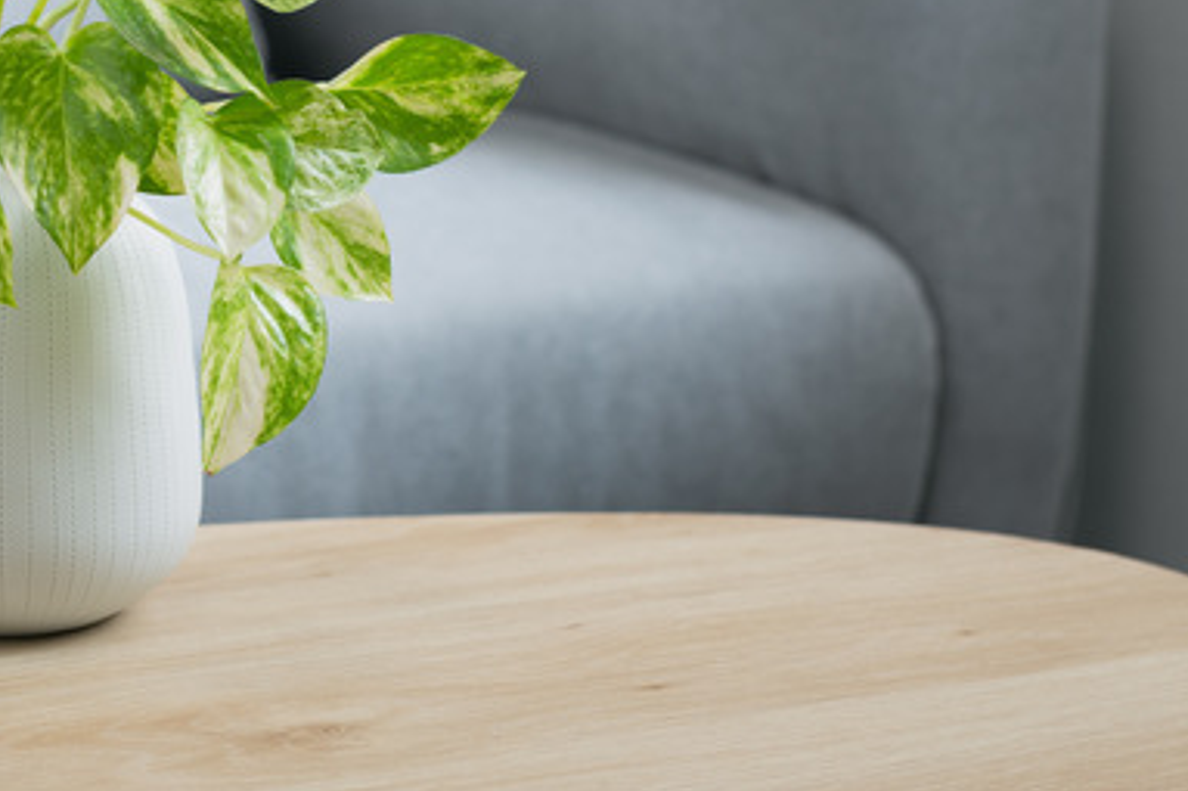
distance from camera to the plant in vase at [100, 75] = 50.3 in.
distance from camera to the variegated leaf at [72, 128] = 49.9 in.
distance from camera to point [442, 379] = 78.1 in.
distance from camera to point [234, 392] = 53.2 in.
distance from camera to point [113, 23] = 50.7 in.
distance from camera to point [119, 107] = 50.1 in.
